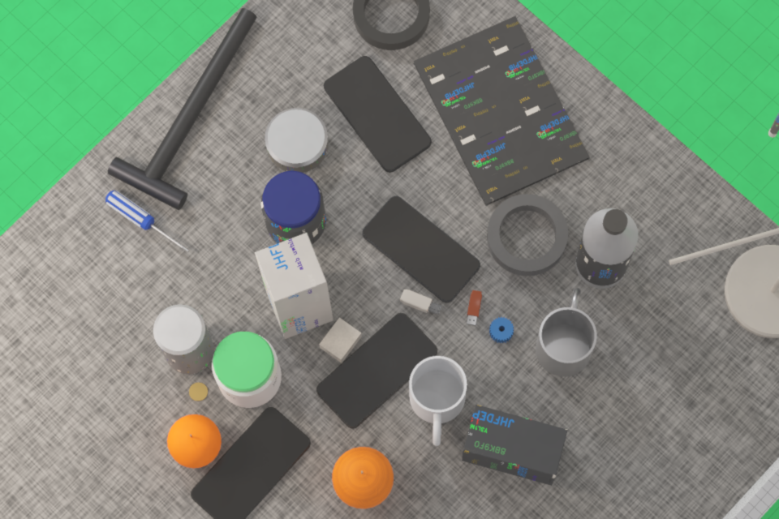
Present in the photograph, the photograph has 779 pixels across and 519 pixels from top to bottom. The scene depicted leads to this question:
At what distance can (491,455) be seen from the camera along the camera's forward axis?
2454 millimetres

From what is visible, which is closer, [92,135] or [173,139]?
[173,139]

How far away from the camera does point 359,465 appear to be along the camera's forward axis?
245.9cm

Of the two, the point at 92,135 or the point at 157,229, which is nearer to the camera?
the point at 157,229

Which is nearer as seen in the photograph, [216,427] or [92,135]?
[216,427]

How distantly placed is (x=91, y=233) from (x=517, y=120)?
1.963 ft

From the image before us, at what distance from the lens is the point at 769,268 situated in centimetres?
258.2

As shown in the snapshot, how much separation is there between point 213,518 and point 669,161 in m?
0.778

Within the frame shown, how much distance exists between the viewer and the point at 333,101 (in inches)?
105.03

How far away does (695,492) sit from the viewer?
2516mm

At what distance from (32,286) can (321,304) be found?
1.344ft

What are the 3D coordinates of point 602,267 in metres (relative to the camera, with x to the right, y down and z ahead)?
(0.274, 0.010, 2.493)

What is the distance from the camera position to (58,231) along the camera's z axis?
2.625 metres

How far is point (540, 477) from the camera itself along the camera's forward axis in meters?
2.485

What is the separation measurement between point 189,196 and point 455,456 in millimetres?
506

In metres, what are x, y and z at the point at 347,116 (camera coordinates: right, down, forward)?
(-0.057, -0.196, 2.655)

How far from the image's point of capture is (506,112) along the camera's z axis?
2.652 m
